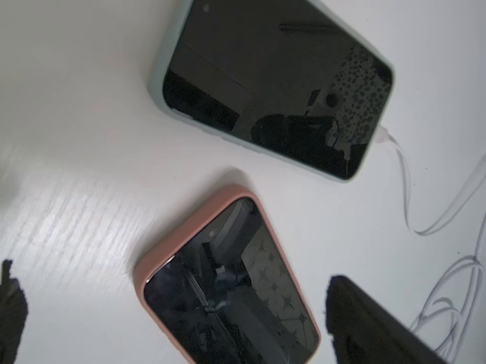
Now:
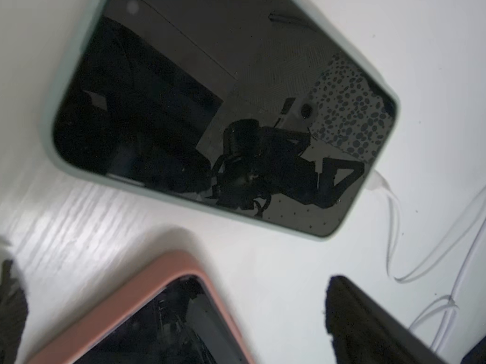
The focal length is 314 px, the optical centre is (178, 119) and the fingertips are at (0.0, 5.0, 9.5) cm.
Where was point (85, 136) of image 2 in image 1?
[179, 89]
